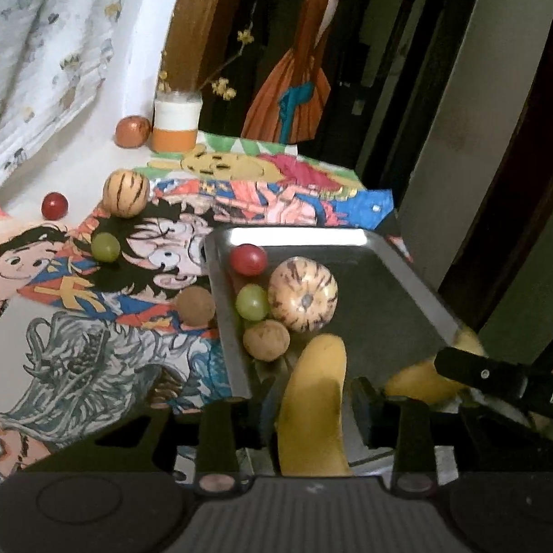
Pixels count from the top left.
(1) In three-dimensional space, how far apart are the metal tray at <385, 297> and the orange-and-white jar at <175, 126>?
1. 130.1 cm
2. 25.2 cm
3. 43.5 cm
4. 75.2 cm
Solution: 3
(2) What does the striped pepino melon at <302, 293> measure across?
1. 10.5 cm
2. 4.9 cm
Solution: 2
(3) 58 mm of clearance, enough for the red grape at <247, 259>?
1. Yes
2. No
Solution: 1
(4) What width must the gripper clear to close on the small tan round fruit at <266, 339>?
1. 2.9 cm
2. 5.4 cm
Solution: 1
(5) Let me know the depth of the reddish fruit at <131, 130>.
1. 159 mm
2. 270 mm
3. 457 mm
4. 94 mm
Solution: 3
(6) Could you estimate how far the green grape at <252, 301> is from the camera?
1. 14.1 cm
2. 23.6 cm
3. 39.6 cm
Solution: 2
